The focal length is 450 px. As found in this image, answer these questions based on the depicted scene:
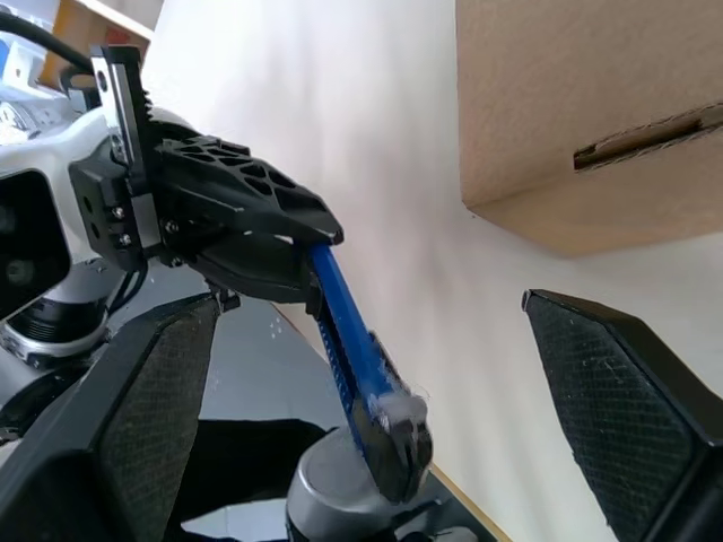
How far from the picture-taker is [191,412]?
8.4 cm

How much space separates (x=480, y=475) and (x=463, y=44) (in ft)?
0.438

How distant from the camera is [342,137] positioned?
24.9 centimetres

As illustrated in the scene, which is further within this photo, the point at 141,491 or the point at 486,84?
the point at 486,84

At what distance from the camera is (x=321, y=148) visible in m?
0.261

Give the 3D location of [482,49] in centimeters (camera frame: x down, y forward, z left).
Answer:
(-5.7, 11.6, -3.3)

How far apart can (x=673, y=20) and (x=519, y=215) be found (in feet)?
0.164

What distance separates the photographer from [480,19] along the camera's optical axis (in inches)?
4.67

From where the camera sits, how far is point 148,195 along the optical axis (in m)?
0.152

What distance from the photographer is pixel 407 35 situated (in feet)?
0.736

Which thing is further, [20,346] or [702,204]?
[20,346]

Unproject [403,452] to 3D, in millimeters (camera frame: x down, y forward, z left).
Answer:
(33, 82, -9)

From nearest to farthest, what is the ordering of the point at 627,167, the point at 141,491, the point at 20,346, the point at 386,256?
the point at 141,491, the point at 627,167, the point at 386,256, the point at 20,346

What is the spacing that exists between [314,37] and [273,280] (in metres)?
0.219

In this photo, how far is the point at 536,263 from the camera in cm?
15.0

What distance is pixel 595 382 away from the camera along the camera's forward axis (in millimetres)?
74

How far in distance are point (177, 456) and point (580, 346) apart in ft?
0.242

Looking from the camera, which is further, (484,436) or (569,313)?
(484,436)

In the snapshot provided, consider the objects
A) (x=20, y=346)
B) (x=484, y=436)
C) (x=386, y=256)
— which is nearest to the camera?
(x=484, y=436)

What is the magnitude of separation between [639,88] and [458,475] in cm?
12.8

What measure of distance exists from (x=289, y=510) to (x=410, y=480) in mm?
334

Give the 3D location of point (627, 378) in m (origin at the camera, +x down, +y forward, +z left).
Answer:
(0.016, 0.066, -0.040)

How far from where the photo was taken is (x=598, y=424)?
74 millimetres
